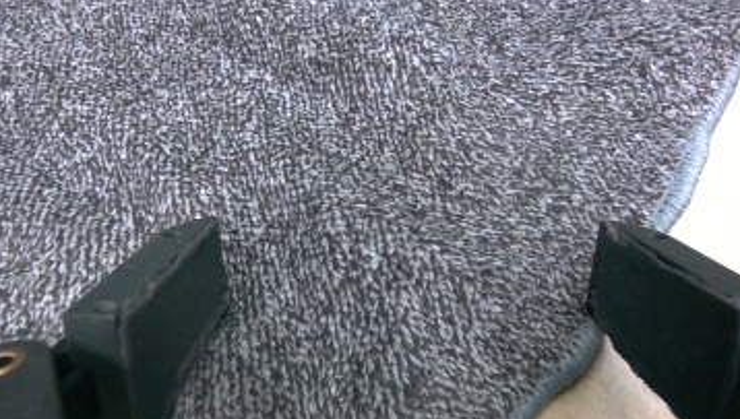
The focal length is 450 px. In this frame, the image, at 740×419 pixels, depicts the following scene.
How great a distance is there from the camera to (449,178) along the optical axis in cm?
11.1

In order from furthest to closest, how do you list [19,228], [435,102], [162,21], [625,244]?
[162,21], [435,102], [19,228], [625,244]

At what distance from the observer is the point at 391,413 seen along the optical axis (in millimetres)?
85

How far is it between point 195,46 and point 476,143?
97mm

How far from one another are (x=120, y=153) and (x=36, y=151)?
0.023m

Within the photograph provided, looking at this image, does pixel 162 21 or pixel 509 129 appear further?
pixel 162 21

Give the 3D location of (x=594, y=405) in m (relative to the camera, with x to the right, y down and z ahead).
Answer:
(0.044, 0.039, 0.088)

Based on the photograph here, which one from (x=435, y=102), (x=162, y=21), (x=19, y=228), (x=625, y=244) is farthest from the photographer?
(x=162, y=21)

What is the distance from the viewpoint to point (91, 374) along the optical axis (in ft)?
0.202

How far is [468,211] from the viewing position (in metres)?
0.105

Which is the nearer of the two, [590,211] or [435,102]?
[590,211]

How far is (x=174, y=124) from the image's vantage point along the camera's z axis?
12.4 cm

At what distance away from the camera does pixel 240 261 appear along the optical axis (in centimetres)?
9.9

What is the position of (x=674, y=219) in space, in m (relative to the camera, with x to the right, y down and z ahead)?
(0.069, 0.002, 0.101)

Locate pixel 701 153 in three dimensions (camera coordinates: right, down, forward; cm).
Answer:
(8.3, -1.4, 11.2)

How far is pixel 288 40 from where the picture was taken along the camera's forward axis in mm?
147

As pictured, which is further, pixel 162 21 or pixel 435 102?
pixel 162 21

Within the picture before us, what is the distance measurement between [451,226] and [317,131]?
0.045 metres

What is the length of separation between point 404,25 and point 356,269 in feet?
0.300

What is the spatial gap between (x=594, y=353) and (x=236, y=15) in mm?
148

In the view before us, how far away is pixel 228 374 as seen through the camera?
0.291 feet

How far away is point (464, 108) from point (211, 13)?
0.315 feet

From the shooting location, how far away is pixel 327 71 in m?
0.137
